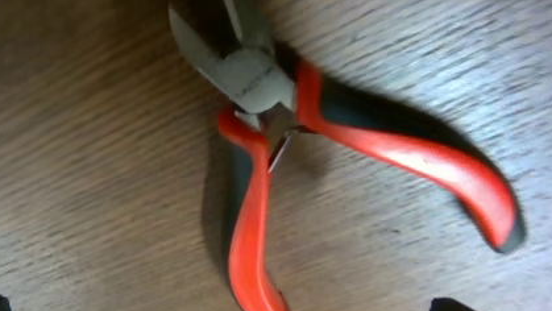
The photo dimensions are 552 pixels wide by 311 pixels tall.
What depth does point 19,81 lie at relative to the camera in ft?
0.303

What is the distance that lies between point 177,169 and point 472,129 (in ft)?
0.251

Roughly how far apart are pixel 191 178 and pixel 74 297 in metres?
0.064

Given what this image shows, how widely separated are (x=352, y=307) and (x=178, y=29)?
0.369ft

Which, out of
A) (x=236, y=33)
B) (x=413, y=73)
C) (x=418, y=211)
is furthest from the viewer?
(x=418, y=211)

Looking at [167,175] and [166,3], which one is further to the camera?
[167,175]

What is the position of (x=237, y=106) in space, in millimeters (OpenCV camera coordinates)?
(-9, -11, 95)

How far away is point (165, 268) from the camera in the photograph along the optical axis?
0.431ft

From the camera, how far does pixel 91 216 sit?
11.7 cm

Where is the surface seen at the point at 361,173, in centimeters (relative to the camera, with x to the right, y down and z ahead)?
(2.3, 0.5, 12.0)

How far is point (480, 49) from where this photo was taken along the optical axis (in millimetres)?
105

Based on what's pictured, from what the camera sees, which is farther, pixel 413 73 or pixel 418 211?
pixel 418 211

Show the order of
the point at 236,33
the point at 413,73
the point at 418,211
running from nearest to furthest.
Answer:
the point at 236,33 < the point at 413,73 < the point at 418,211

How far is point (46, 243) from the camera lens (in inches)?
4.73

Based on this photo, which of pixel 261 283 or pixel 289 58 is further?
pixel 261 283

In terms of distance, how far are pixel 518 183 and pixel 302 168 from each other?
6.1 cm

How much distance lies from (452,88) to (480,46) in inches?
0.43

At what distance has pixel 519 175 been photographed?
0.418ft

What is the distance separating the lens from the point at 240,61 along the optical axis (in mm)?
88

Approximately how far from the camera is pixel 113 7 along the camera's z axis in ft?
0.286

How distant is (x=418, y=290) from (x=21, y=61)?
0.138 metres

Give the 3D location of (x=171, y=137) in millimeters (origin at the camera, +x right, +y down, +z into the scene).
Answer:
(-27, -5, 106)

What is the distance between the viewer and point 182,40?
0.085 metres
